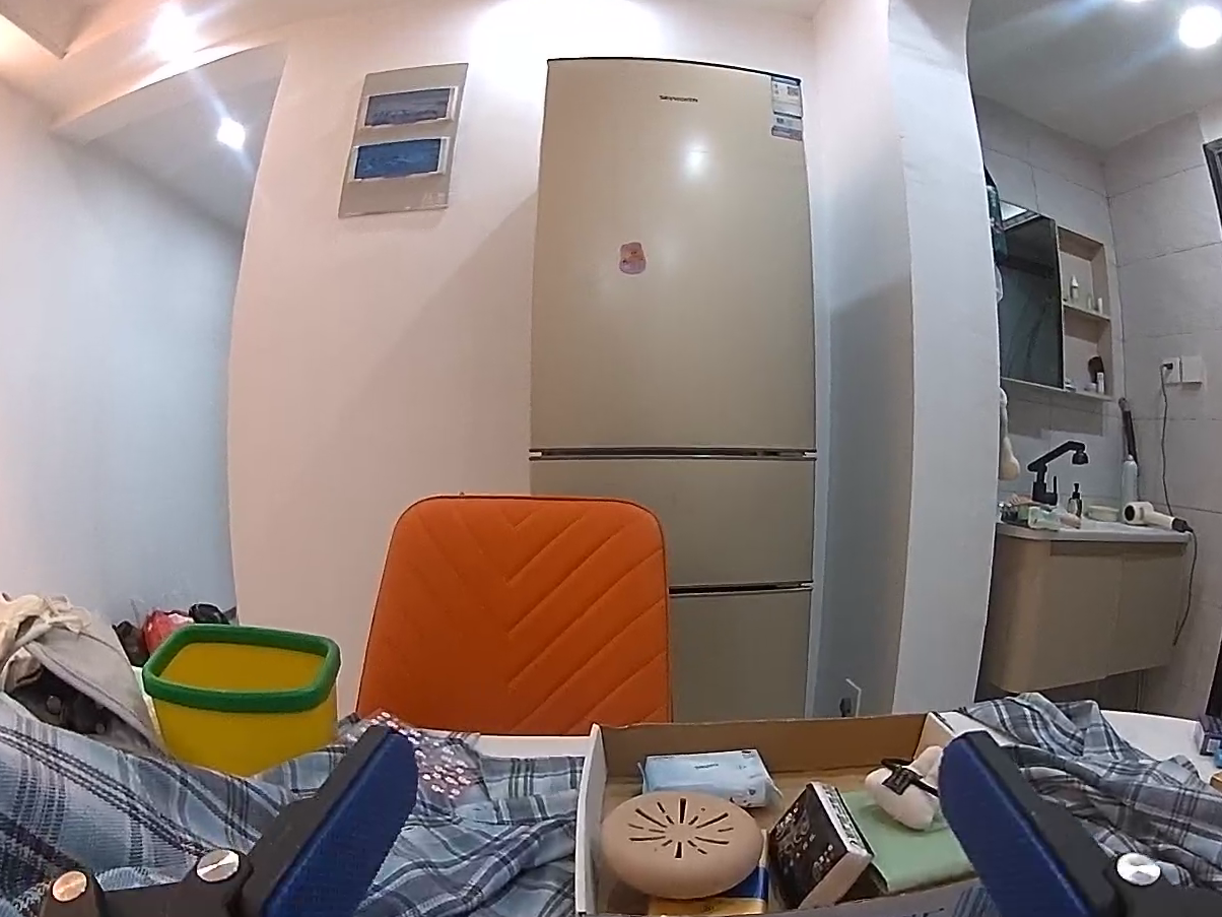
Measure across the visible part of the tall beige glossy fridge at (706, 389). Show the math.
True span ~ 50.8 cm
Edge pixels: (531, 388), (814, 391)
Apparent span = sqrt((814 - 531)**2 + (391 - 388)**2) = 283 px
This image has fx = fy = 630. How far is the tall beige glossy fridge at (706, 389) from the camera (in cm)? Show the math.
Depth = focal length * true span / apparent span = 630 * 50.8 / 283 = 113.1 cm
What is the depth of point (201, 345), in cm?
249.5
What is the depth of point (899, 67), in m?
1.091
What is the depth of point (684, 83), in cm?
97.5
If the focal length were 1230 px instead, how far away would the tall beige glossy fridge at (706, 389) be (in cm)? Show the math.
Depth = focal length * true span / apparent span = 1230 * 50.8 / 283 = 220.8 cm
